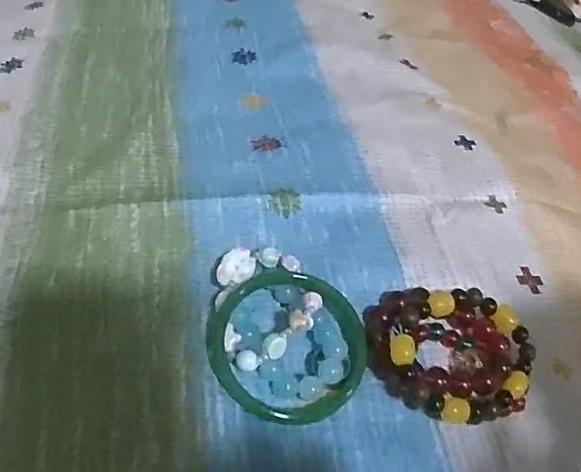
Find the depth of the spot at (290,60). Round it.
approx. 0.43m

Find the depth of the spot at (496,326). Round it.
approx. 0.26m

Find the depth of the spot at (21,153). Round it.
approx. 0.31m

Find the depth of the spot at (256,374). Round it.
approx. 0.23m

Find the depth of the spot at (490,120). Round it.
approx. 0.42m

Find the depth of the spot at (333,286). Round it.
approx. 0.28m

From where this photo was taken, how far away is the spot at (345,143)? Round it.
approx. 0.36m

